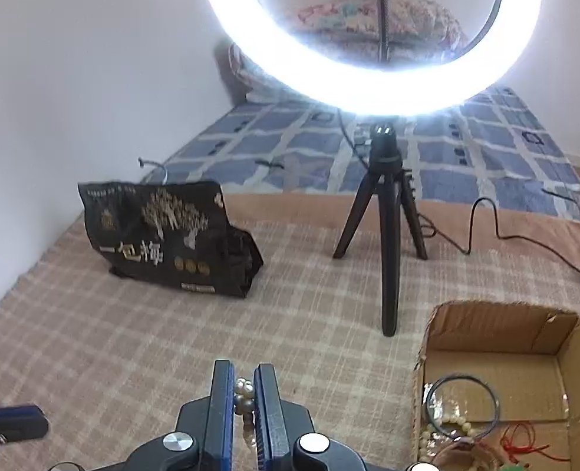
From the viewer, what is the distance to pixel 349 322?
14.65 inches

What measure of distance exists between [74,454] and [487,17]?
1.734 ft

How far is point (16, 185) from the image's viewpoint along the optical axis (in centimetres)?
49.6

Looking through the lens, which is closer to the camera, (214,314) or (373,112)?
(373,112)

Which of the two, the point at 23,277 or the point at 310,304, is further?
the point at 23,277

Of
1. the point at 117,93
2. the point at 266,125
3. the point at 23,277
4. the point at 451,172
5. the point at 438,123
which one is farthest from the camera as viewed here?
the point at 266,125

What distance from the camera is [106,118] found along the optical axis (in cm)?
68.6

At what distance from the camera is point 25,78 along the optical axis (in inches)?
18.72

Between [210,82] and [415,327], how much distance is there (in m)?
0.977

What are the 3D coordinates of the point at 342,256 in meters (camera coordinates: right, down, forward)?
(0.067, 0.027, 0.459)

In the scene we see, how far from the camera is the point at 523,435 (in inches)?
8.97

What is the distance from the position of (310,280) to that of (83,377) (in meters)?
0.292

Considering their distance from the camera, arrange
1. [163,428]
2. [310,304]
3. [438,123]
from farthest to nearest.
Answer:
[438,123] → [310,304] → [163,428]

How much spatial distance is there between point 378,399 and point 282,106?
0.992m

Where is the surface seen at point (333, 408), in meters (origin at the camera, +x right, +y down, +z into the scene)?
(0.042, 0.150, 0.291)

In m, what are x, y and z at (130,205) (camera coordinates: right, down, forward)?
(-0.192, -0.040, 0.411)

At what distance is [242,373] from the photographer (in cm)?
33.0

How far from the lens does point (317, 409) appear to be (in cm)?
29.3

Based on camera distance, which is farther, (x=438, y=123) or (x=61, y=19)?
(x=438, y=123)

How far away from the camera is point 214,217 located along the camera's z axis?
37.4cm

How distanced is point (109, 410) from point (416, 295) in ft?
1.160

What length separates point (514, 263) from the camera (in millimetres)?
405

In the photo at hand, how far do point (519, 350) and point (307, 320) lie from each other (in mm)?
230
